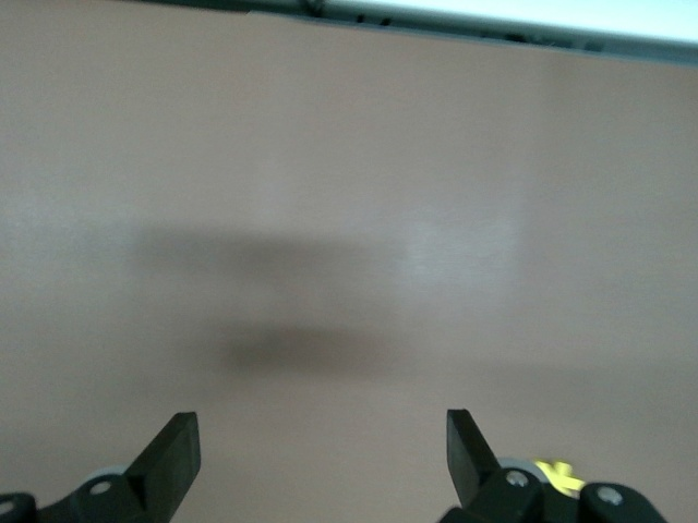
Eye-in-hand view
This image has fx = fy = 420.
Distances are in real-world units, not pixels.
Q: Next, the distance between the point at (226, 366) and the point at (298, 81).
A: Just about 22.2 centimetres.
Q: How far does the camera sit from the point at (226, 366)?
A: That's 31.8 centimetres.
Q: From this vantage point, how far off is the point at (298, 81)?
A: Maybe 31.5 centimetres.
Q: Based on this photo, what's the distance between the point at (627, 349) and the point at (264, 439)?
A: Somewhere around 28.3 centimetres.
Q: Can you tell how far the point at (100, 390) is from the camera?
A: Maybe 31.9 centimetres.
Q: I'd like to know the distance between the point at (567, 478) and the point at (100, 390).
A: The distance is about 35.8 centimetres.
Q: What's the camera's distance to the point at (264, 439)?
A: The depth is 32.0 centimetres.
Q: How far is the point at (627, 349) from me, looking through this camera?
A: Its depth is about 31.6 centimetres.
